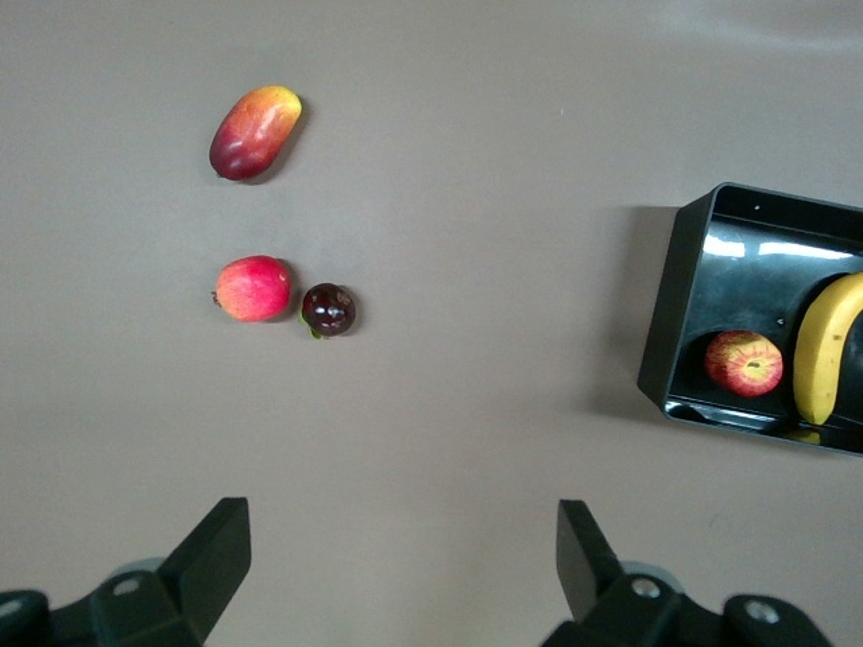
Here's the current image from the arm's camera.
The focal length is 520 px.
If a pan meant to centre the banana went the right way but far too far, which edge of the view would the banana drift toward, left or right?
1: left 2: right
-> 1
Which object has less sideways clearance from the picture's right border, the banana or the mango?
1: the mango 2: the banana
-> 2
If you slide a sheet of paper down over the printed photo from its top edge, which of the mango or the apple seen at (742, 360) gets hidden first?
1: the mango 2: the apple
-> 1
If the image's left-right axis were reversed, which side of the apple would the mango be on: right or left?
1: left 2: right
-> 2
